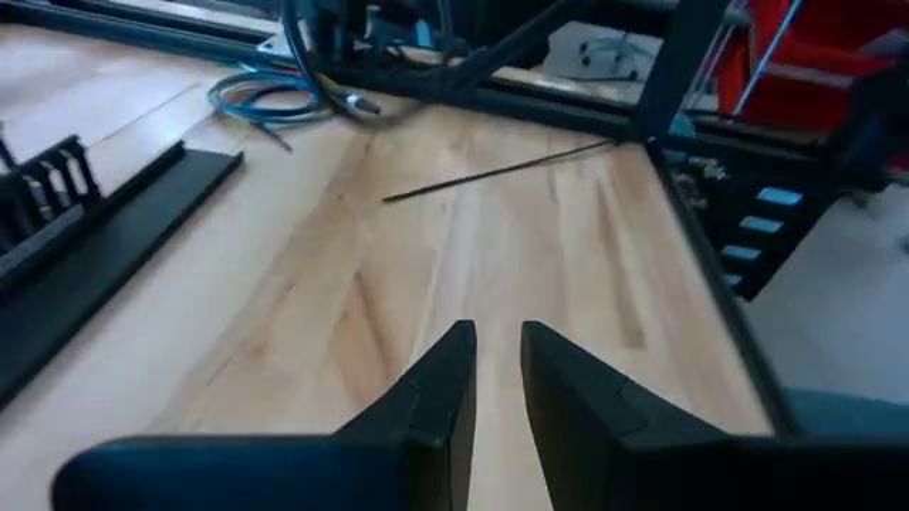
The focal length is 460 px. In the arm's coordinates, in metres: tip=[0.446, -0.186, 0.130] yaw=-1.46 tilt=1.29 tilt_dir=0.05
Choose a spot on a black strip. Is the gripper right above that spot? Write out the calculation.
Black strip: at (51, 307)
Going straight down, the gripper lands: below the image
Error right in the image ~ -0.200 m
Error up in the image ~ 0.098 m
Image right, in the arm's axes = (cos(yaw), sin(yaw)) = (cos(-1.46), sin(-1.46)) = (0.111, -0.994)
Image up, in the arm's axes = (-sin(yaw), cos(yaw)) = (0.994, 0.111)
Move = error right * image right + error up * image up = -0.200 * (0.111, -0.994) + 0.098 * (0.994, 0.111) = (0.075, 0.210) m
Target = tip + move = (0.446, -0.186) + (0.075, 0.210) = (0.521, 0.024) m
Length of the move = sqrt(0.075**2 + 0.210**2) = 0.223 m
Lined up (within 0.02 m)? 0.223 >= 0.02, so no
